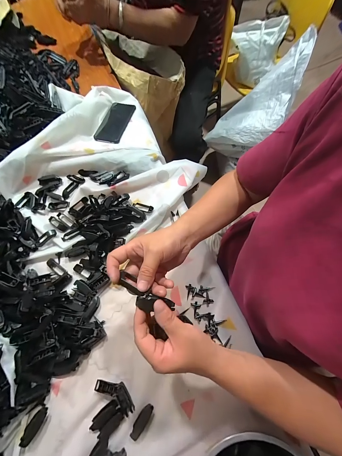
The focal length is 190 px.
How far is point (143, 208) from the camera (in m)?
0.462
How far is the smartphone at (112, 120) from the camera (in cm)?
57.5
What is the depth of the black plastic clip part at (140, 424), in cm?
32.8
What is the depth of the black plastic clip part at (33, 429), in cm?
33.4
